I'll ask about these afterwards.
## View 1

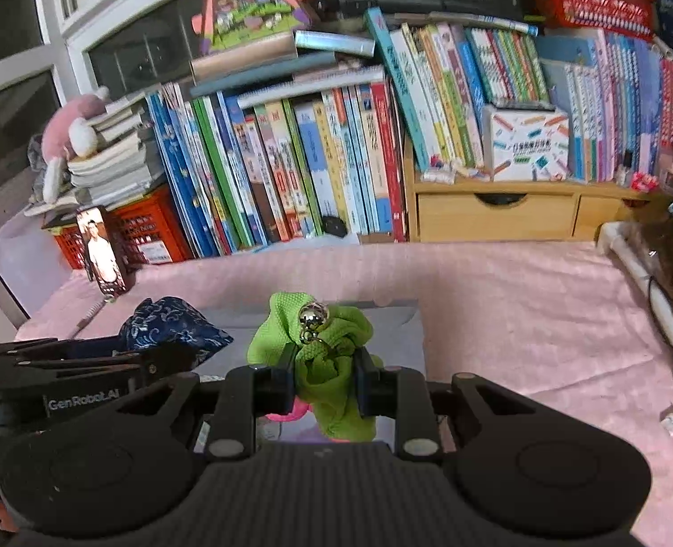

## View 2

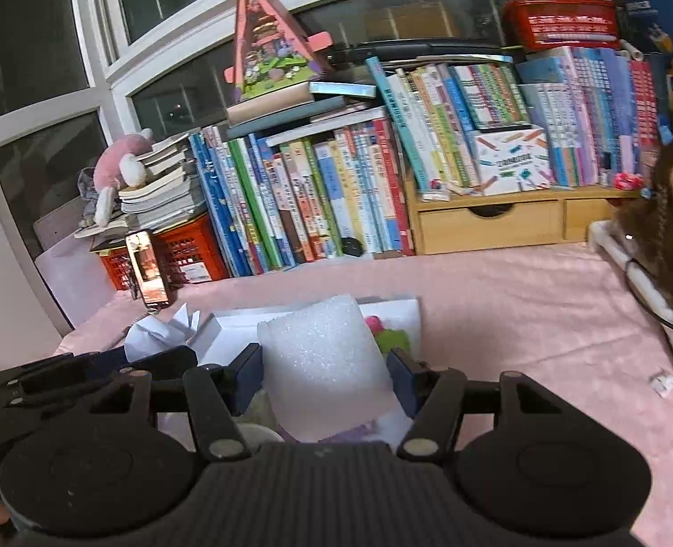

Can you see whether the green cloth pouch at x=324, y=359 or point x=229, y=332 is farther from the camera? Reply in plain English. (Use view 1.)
That would be point x=229, y=332.

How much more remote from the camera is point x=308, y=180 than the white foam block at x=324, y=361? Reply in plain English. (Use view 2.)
Point x=308, y=180 is 42.1 cm farther back.

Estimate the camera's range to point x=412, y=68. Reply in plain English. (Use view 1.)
Depth: 37.7 cm.

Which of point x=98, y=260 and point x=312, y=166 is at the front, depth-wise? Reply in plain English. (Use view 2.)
Closer: point x=312, y=166

